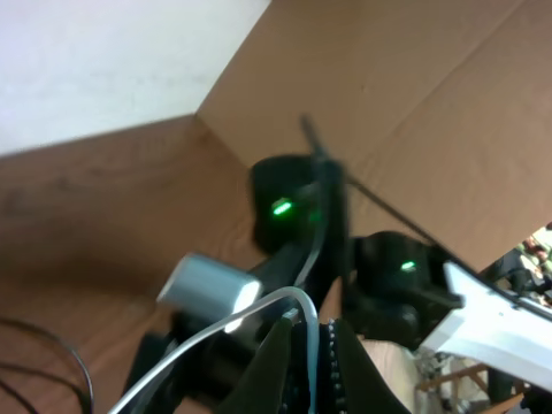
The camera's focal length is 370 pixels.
true distance pixel (263, 216) to pixel (321, 202) = 4.0 cm
range pixel (380, 120) to pixel (257, 181) = 69.1 cm
pixel (380, 120) compared to pixel (257, 181), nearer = Pixel (257, 181)
sensor-to-pixel (39, 97) distance = 58.0 cm
front-most of pixel (321, 202), pixel (380, 123) = Pixel (321, 202)
